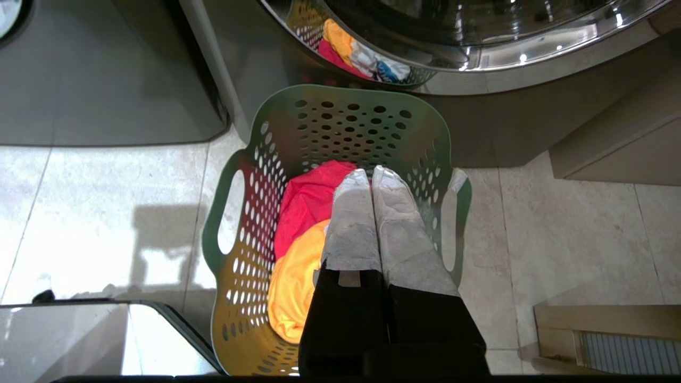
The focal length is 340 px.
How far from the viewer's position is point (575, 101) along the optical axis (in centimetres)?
56.3

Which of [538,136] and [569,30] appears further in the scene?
[538,136]

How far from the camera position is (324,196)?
0.686m

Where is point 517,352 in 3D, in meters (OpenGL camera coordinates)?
(0.362, -0.333, -0.709)

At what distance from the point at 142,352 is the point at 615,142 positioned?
2.841 feet

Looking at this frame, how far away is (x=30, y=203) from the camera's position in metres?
0.720

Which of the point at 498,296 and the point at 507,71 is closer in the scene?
the point at 507,71

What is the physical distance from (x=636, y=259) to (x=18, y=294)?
4.377 ft

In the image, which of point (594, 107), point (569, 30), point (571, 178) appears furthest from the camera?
point (571, 178)

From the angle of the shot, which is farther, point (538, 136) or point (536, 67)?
point (538, 136)

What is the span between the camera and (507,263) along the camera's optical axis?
772 millimetres

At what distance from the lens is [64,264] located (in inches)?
27.58

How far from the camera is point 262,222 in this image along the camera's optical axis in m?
0.564

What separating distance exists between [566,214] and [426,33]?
2.071ft

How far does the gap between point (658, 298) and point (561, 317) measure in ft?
1.026

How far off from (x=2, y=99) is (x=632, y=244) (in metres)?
1.291

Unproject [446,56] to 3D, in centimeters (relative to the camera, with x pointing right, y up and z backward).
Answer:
(13.0, 17.2, -43.2)

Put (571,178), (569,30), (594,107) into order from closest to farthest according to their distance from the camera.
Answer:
(569,30)
(594,107)
(571,178)

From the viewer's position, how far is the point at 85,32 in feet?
1.483

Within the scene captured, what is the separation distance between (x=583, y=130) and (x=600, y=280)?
342 mm

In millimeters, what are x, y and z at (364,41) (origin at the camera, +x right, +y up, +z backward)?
(26, 183, -415)

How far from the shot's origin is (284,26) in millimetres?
414

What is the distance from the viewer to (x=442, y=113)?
56.6 centimetres
